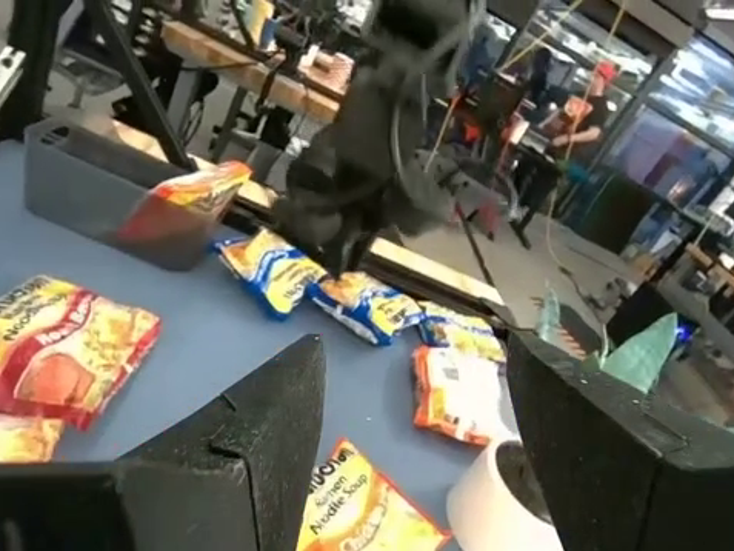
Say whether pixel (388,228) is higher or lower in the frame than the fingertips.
higher

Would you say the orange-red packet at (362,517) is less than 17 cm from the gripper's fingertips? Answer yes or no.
no

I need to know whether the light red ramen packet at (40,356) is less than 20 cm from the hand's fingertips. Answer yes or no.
no

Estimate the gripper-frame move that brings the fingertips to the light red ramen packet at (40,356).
23.9 cm to the left, 11.4 cm down, 19.6 cm forward

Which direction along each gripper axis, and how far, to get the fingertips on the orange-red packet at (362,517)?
2.4 cm to the left, 23.0 cm down, 17.3 cm forward

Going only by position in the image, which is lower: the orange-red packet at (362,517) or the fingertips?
the orange-red packet at (362,517)

